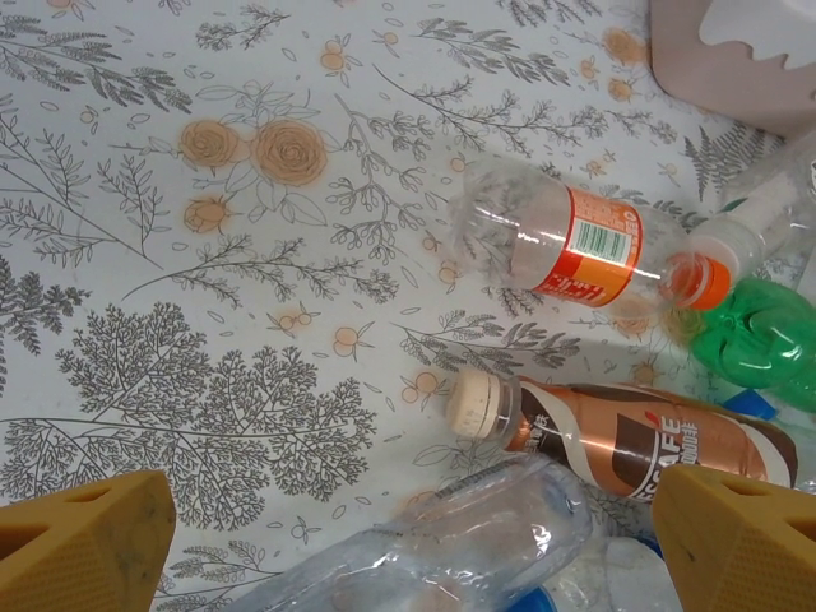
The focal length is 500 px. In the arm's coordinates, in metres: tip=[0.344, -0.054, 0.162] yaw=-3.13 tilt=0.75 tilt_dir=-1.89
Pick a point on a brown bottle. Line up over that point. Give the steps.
Brown bottle: pixel (616, 434)
Going straight down, the gripper lands at: (319, 462)
Offset right in the image ≈ 0.130 m
Offset up in the image ≈ 0.011 m
Image right, in the arm's axes = (cos(yaw), sin(yaw)) = (cos(-3.13), sin(-3.13)) = (-1.000, -0.012)
Image up, in the arm's axes = (-sin(yaw), cos(yaw)) = (0.012, -1.000)
Move = offset right × image right + offset up × image up = 0.130 × (-1.000, -0.012) + 0.011 × (0.012, -1.000) = (-0.130, -0.013) m
Goal = tip + move = (0.344, -0.054) + (-0.130, -0.013) = (0.214, -0.067) m
Length of the move = √((-0.130)² + (-0.013)²) = 0.131 m
Lined up to begin with (within 0.02 m)? 0.131 ≥ 0.02, so no
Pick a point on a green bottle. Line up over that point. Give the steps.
Green bottle: pixel (755, 341)
Going straight down, the gripper lands at: (319, 462)
Offset right in the image ≈ 0.232 m
Offset up in the image ≈ 0.059 m
Image right, in the arm's axes = (cos(yaw), sin(yaw)) = (cos(-3.13), sin(-3.13)) = (-1.000, -0.012)
Image up, in the arm's axes = (-sin(yaw), cos(yaw)) = (0.012, -1.000)
Move = offset right × image right + offset up × image up = 0.232 × (-1.000, -0.012) + 0.059 × (0.012, -1.000) = (-0.231, -0.062) m
Goal = tip + move = (0.344, -0.054) + (-0.231, -0.062) = (0.113, -0.116) m
Length of the move = √((-0.231)² + (-0.062)²) = 0.239 m
Lined up to begin with (within 0.02 m)? 0.239 ≥ 0.02, so no
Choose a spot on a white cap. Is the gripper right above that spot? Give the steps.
White cap: pixel (474, 402)
Going straight down, the gripper lands at: (319, 462)
Offset right in the image ≈ 0.068 m
Offset up in the image ≈ 0.027 m
Image right, in the arm's axes = (cos(yaw), sin(yaw)) = (cos(-3.13), sin(-3.13)) = (-1.000, -0.012)
Image up, in the arm's axes = (-sin(yaw), cos(yaw)) = (0.012, -1.000)
Move = offset right × image right + offset up × image up = 0.068 × (-1.000, -0.012) + 0.027 × (0.012, -1.000) = (-0.068, -0.028) m
Goal = tip + move = (0.344, -0.054) + (-0.068, -0.028) = (0.276, -0.082) m
Length of the move = √((-0.068)² + (-0.028)²) = 0.074 m
Lined up (within 0.02 m)? 0.074 ≥ 0.02, so no
